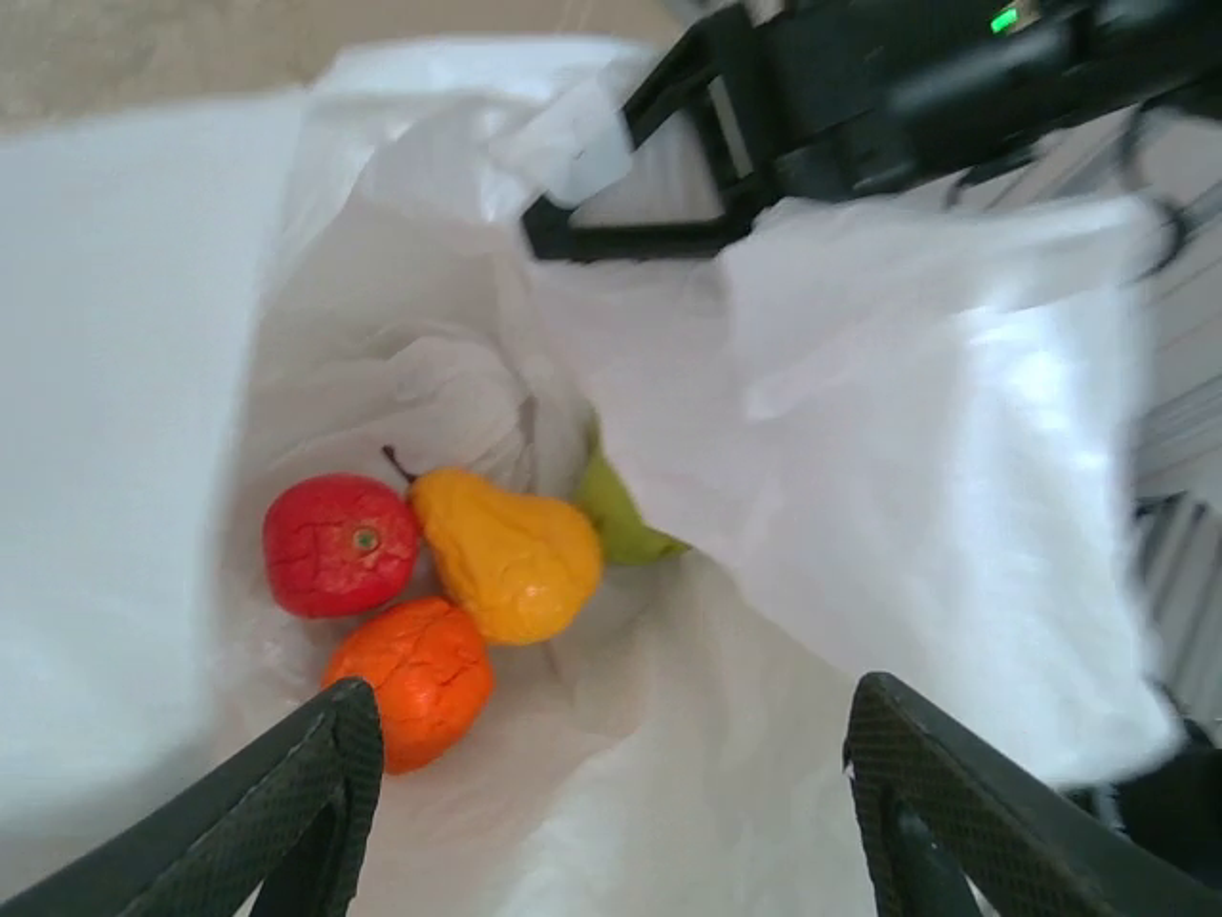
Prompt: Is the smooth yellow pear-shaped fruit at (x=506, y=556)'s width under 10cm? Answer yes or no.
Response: Yes

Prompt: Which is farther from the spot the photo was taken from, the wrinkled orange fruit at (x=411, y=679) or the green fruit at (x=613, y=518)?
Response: The green fruit

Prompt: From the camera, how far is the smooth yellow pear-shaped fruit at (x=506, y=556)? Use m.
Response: 0.297m

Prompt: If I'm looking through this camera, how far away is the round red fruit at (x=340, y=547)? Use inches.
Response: 10.7in

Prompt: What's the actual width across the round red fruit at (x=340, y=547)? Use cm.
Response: 5.7cm

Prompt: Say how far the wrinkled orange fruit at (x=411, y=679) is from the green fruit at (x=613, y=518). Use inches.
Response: 4.8in

